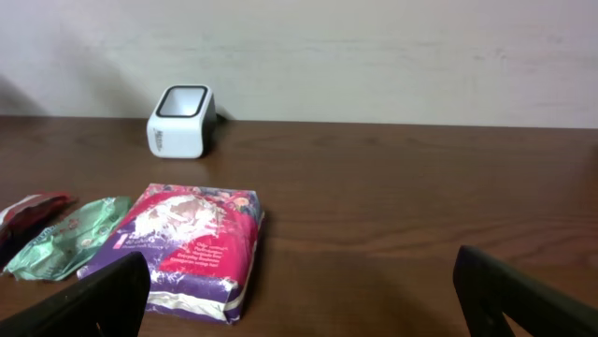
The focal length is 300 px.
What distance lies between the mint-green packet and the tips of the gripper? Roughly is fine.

About 30 cm.

